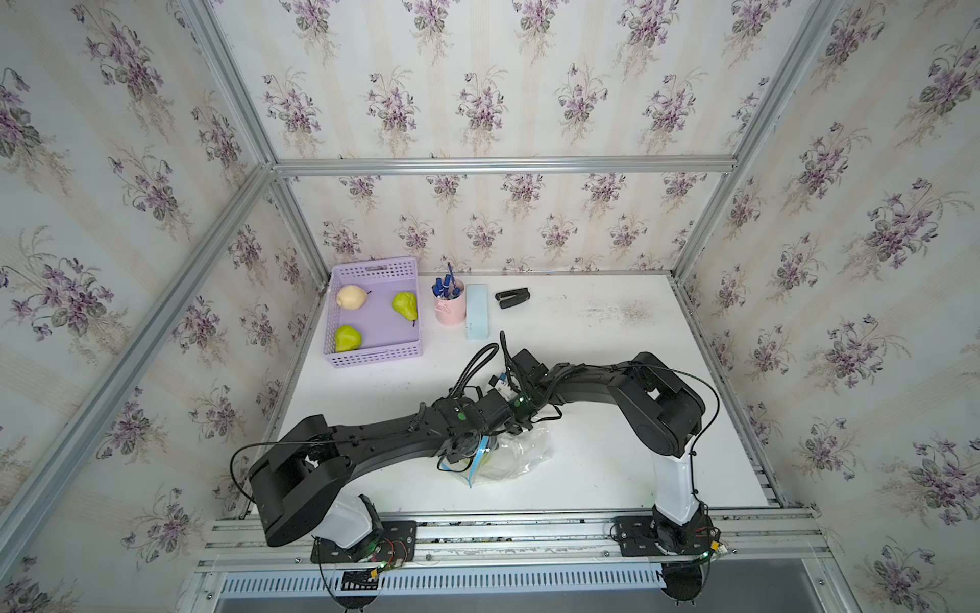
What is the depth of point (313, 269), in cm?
120.5
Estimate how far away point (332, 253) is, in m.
1.196
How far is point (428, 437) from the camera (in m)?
0.543
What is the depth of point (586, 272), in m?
1.275
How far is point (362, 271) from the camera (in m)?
1.158
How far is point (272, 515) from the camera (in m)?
0.418
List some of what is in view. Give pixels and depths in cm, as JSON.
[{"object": "black stapler", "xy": [513, 297], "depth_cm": 113.4}, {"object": "blue pens bundle", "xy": [447, 288], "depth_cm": 107.4}]
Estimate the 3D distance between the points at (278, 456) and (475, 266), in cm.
88.4
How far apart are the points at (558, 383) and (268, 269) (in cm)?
79.5
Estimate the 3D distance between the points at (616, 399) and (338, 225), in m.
0.947
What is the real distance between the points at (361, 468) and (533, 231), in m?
0.872
